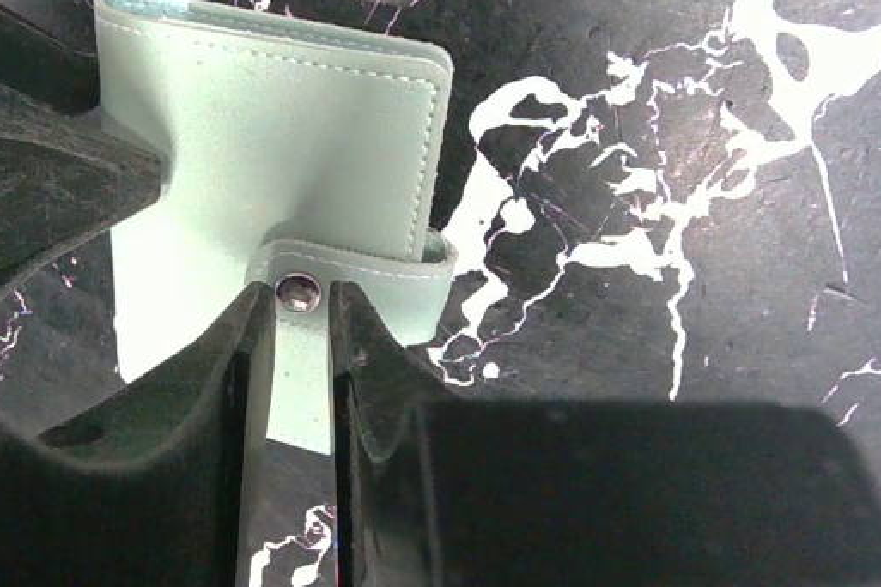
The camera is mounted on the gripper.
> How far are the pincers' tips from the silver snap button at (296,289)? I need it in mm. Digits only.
10
